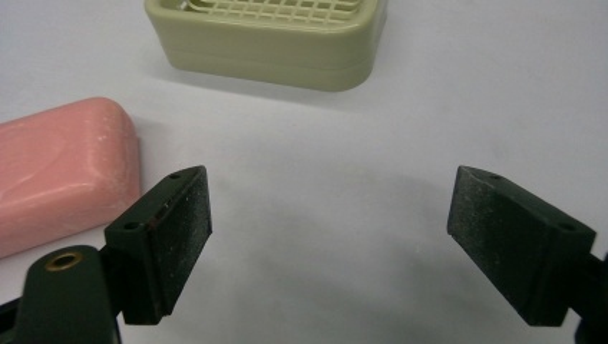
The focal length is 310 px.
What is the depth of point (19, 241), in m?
0.12
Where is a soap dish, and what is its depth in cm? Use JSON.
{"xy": [300, 43], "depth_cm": 14.2}
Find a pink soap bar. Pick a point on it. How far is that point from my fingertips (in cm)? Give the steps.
Where the fingertips would meet: pixel (328, 190), depth ≈ 11.2 cm
Pink soap bar: pixel (68, 146), depth ≈ 12.1 cm
Ahead = object depth - fingertip depth = 12.1 - 11.2 = 0.9 cm
Right of the fingertips ≈ -10.1 cm
Down from the fingertips ≈ -1.6 cm
Straight-line distance = √(ahead² + right² + down²) = √(0.9² + (-10.1)² + (-1.6)²) = 10.3 cm
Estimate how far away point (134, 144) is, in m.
0.14
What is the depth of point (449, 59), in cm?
16.5
